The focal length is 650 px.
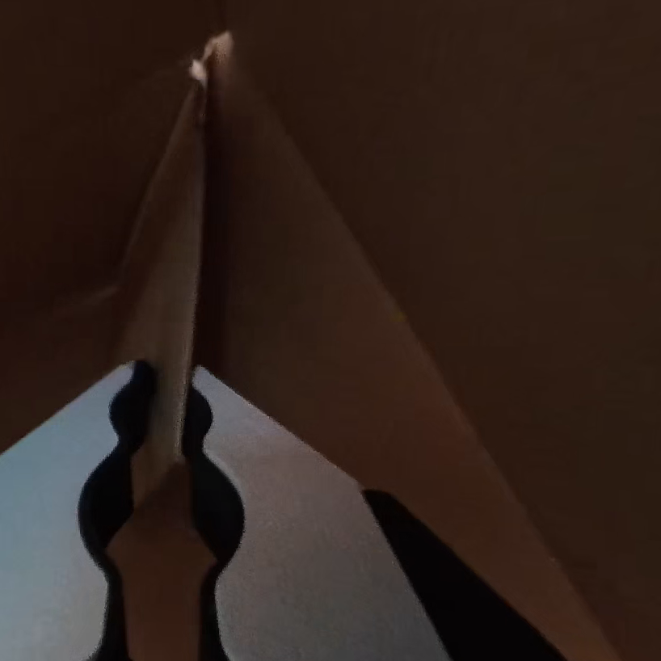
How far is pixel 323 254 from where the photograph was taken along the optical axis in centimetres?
13.3

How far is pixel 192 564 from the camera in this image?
198 mm

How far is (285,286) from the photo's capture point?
0.14 m

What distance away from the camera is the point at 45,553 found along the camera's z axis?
74 mm

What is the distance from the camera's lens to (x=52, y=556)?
0.07 metres

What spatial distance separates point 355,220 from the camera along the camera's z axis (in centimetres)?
12.1

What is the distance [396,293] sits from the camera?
4.83 inches

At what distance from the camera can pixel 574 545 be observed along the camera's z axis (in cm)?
11.8

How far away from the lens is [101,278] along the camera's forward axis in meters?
0.20
